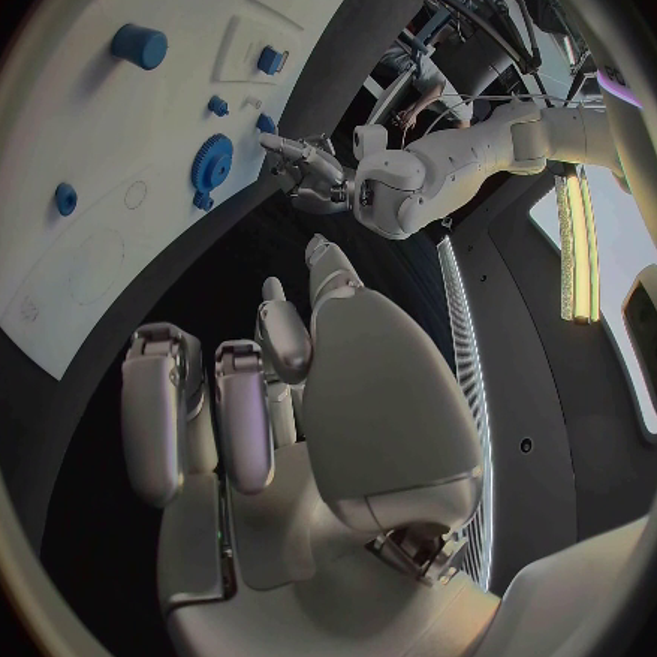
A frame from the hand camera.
**Tell me if the spot at (422, 288) is beyond 900 mm from the camera. Format: JSON**
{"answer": true}

**How far is the spot at (508, 316) from me, looking through this camera (mm)? Format: JSON**
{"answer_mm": 1354}

**Guess how far the spot at (316, 104) is from the lens. Measure in mm. Format: JSON**
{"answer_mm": 329}

**what's the real distance the spot at (301, 101) to the spot at (316, 104)
Measure in mm. Format: JSON**
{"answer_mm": 84}

**Check: the spot at (364, 244) nearer than 2700 mm to camera? Format: JSON**
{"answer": true}

